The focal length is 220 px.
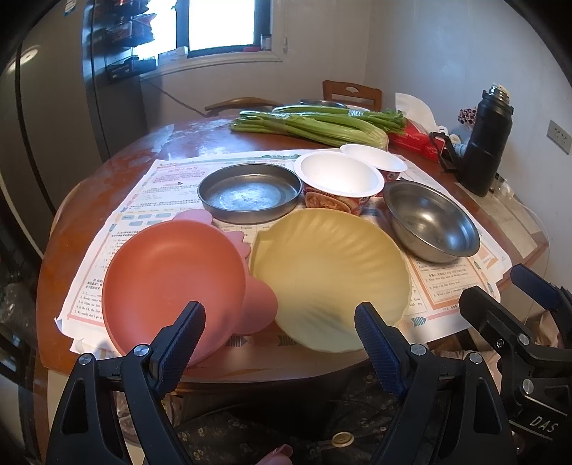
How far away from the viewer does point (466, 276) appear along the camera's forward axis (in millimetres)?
205

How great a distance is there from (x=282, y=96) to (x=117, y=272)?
1486 millimetres

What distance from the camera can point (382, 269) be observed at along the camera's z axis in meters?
0.197

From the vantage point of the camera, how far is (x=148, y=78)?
2.951 ft

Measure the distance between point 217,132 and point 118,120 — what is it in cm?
73.8

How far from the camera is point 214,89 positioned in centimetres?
110.8

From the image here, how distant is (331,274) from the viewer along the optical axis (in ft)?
0.669

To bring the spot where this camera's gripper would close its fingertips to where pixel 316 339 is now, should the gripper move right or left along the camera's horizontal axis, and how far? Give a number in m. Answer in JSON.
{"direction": "right", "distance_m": 0.025}

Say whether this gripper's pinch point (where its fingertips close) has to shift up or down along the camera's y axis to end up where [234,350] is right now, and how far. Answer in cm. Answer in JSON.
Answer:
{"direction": "down", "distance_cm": 4.5}

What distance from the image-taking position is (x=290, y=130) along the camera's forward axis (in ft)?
1.571

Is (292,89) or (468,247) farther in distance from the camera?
(292,89)

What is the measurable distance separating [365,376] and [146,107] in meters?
1.672

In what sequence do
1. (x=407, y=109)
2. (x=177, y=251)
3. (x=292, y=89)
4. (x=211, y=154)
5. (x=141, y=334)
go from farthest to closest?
(x=292, y=89), (x=407, y=109), (x=211, y=154), (x=177, y=251), (x=141, y=334)

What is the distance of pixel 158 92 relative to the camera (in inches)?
39.06

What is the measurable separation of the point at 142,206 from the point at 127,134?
1005mm

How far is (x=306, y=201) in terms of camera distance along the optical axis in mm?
259

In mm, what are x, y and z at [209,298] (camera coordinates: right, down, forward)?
(-62, 45, 176)

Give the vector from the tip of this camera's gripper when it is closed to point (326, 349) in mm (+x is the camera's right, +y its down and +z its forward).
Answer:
(30, 36, 4)

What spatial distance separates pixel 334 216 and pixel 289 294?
0.323ft

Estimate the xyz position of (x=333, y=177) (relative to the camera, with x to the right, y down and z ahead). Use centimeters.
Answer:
(7.0, -9.4, 29.3)

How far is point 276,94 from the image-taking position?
3.999ft

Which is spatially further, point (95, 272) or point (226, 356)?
point (95, 272)

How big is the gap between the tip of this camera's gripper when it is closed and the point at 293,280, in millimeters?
68

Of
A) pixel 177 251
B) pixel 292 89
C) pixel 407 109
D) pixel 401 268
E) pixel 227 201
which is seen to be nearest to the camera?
pixel 401 268

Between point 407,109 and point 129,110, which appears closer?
point 407,109

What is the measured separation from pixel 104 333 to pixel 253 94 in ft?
4.898

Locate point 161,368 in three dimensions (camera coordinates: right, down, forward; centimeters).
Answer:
(-4.3, 4.4, 6.1)
